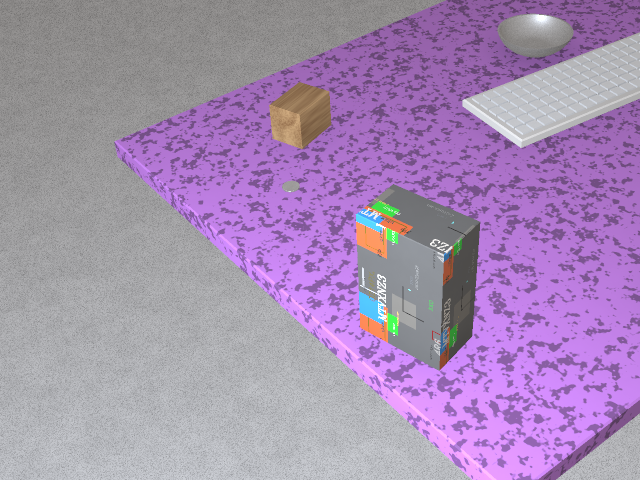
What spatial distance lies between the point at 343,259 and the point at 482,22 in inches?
24.78

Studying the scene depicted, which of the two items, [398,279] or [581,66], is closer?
[398,279]

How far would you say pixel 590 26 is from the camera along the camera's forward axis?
1497 mm

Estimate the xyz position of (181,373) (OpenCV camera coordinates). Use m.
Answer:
(-0.331, 0.319, 2.204)

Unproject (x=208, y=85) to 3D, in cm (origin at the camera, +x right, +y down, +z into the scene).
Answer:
(-39.2, -54.3, 323.6)

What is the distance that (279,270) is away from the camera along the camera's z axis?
1.084m

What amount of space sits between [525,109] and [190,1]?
8.927 ft

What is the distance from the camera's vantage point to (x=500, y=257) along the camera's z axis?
1.080 meters

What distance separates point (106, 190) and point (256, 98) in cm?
151.2

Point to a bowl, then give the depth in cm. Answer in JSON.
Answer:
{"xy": [535, 34], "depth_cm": 147.3}

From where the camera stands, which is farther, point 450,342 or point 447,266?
point 450,342

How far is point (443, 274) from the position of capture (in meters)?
0.864

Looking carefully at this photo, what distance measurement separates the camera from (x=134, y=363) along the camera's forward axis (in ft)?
7.342

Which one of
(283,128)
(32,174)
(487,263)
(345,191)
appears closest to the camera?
(487,263)

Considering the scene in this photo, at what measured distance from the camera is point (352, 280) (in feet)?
3.490

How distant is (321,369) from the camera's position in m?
2.189

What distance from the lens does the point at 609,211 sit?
1133 millimetres

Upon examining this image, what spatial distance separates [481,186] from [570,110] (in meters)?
0.202
